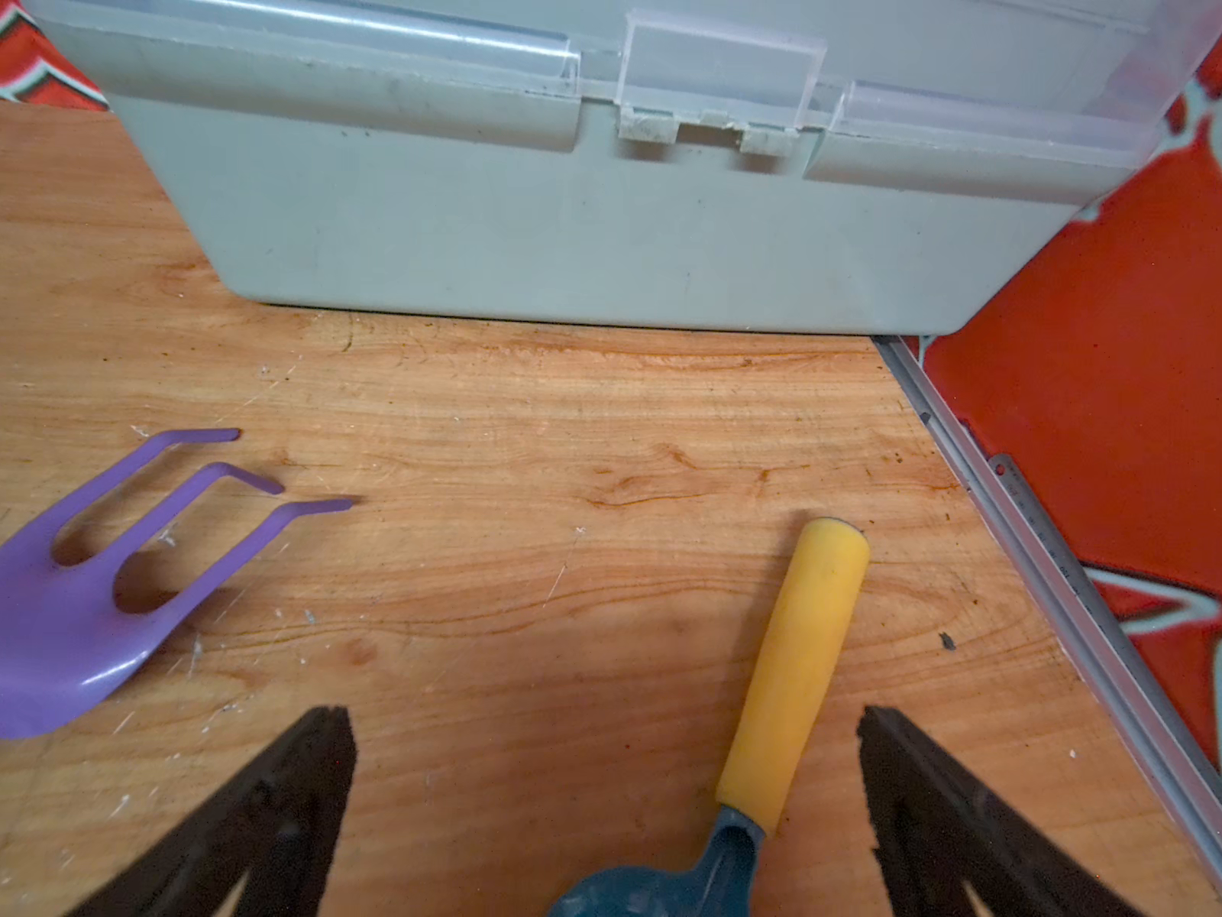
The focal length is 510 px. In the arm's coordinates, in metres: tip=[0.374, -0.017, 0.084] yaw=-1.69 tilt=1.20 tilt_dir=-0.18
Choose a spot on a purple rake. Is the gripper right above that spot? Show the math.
Purple rake: pixel (46, 647)
Where the gripper would land: (578, 809)
Offset right in the image ≈ -0.142 m
Offset up in the image ≈ 0.025 m
Image right, in the arm's axes = (cos(yaw), sin(yaw)) = (cos(-1.69), sin(-1.69)) = (-0.119, -0.993)
Image up, in the arm's axes = (-sin(yaw), cos(yaw)) = (0.993, -0.119)
Move = offset right · image right + offset up · image up = -0.142 · (-0.119, -0.993) + 0.025 · (0.993, -0.119) = (0.042, 0.138) m
Goal = tip + move = (0.374, -0.017) + (0.042, 0.138) = (0.416, 0.121) m
Distance to move = √(0.042² + 0.138²) = 0.144 m
Lined up (within 0.02 m)? 0.144 ≥ 0.02, so no
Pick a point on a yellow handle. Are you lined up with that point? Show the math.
Yellow handle: pixel (820, 584)
Where the gripper would land: (578, 809)
Offset right in the image ≈ 0.080 m
Offset up in the image ≈ 0.062 m
Image right, in the arm's axes = (cos(yaw), sin(yaw)) = (cos(-1.69), sin(-1.69)) = (-0.119, -0.993)
Image up, in the arm's axes = (-sin(yaw), cos(yaw)) = (0.993, -0.119)
Move = offset right · image right + offset up · image up = 0.080 · (-0.119, -0.993) + 0.062 · (0.993, -0.119) = (0.052, -0.087) m
Goal = tip + move = (0.374, -0.017) + (0.052, -0.087) = (0.426, -0.104) m
Distance to move = √(0.052² + (-0.087)²) = 0.101 m
Lined up (within 0.02 m)? 0.101 ≥ 0.02, so no
